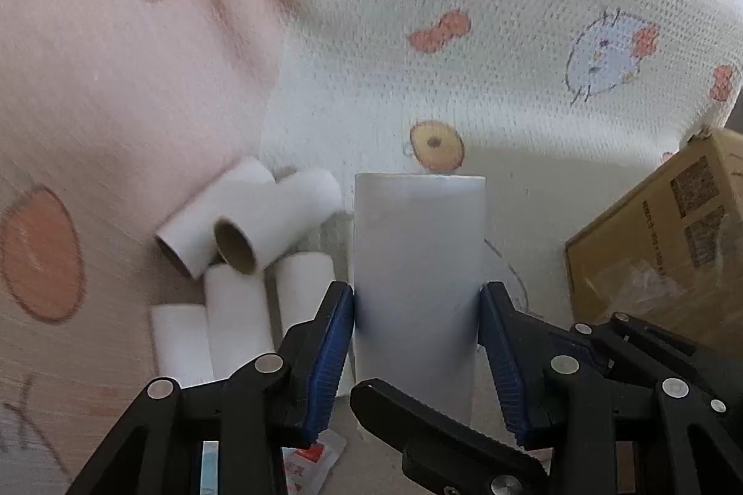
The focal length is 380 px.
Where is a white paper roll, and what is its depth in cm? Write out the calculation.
Position in the image: (419, 271)
Edges: (355, 295), (478, 300)
Span in pixels = sqrt((478 - 355)^2 + (300 - 295)^2) = 123 px
Physical span ≈ 3.8 cm
Depth = focal length * physical span / span in pixels = 380 * 3.8 / 123 = 11.7 cm
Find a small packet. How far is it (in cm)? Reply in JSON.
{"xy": [312, 464], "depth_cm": 22.5}
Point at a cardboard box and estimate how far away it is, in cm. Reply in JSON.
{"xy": [670, 253], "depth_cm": 21.7}
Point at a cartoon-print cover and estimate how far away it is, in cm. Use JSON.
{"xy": [492, 18], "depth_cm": 32.5}
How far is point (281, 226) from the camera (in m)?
0.252
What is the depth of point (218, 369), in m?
0.216
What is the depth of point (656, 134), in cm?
47.1
